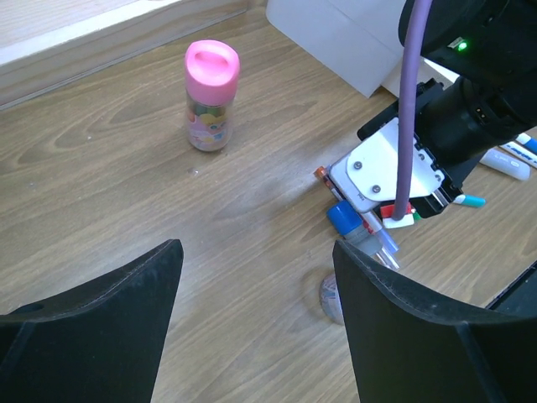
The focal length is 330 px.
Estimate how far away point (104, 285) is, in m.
0.092
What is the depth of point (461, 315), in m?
0.065
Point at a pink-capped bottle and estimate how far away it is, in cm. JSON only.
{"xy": [211, 60], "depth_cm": 24.4}
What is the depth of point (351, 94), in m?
0.421
